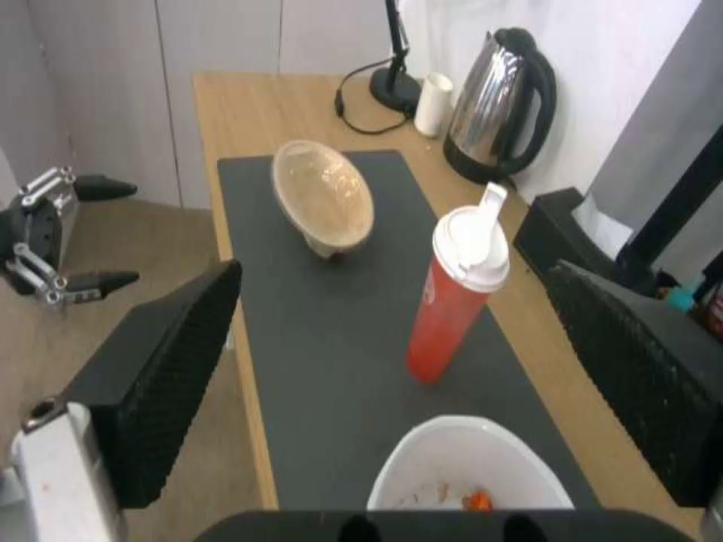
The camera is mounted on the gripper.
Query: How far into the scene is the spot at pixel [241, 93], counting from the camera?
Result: roughly 82.4 centimetres
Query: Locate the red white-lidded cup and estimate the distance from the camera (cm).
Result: [455, 302], 41.2 centimetres
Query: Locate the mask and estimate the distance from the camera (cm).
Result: No mask in view, so I can't say.
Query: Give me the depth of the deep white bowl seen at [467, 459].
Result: roughly 41.5 centimetres
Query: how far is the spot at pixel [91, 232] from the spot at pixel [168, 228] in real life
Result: roughly 30.1 centimetres
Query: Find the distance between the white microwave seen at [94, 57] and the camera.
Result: I can't see the white microwave here.
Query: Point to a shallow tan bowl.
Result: [324, 195]
